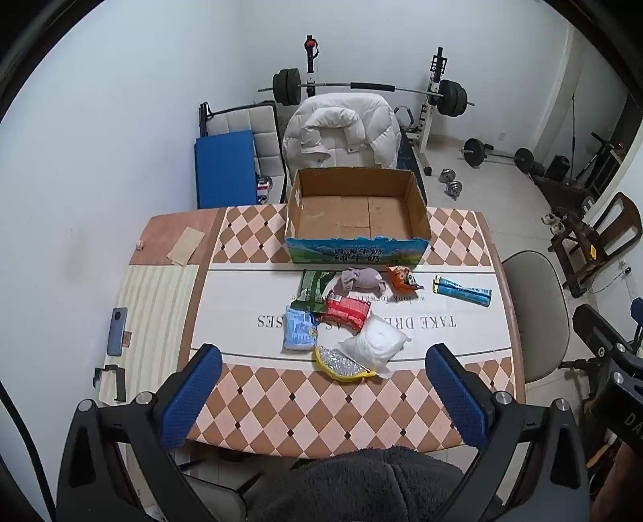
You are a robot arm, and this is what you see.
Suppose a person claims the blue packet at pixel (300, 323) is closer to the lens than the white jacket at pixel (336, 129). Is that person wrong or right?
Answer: right
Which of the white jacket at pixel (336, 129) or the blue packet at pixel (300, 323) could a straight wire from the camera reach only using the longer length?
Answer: the white jacket
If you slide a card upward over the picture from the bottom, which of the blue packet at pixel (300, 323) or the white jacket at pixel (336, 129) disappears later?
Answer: the white jacket
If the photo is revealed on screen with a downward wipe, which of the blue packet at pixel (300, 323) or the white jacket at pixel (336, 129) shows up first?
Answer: the white jacket
